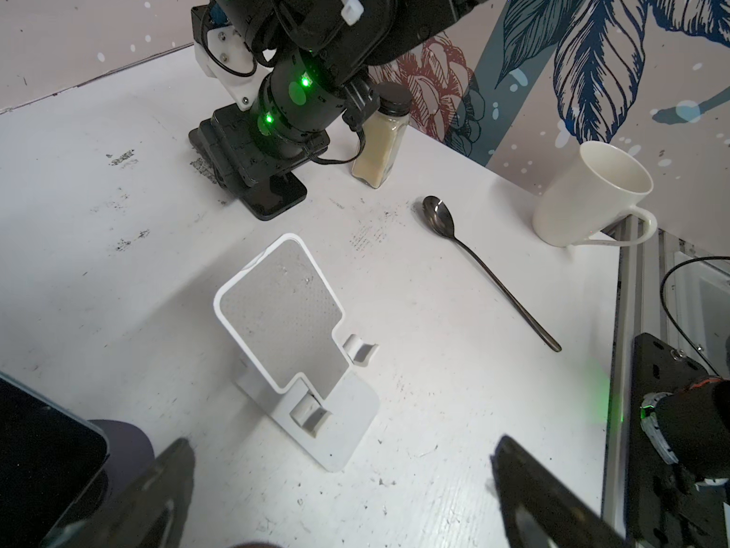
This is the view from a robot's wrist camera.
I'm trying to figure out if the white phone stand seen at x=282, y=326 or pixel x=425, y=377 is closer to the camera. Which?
The white phone stand seen at x=282, y=326.
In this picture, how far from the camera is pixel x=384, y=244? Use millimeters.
I'd estimate 368 millimeters.
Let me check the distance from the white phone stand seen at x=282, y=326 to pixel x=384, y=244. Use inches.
Close to 8.2 inches.
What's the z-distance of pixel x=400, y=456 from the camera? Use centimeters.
Around 25.5 centimeters.
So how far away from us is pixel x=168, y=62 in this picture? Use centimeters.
Roughly 45.9 centimeters from the viewpoint.
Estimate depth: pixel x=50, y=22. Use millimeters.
363 millimeters, roughly.
